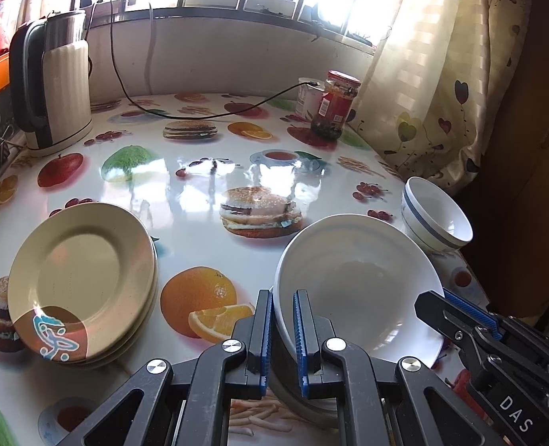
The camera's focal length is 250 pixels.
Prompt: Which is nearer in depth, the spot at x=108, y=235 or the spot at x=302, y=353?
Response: The nearer one is the spot at x=302, y=353.

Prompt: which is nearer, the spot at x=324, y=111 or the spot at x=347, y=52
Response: The spot at x=324, y=111 is nearer the lens.

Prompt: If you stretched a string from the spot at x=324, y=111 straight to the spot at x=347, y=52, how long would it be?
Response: I get 12.1 inches.

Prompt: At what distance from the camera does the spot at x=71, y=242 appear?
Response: That's 6.4 inches.

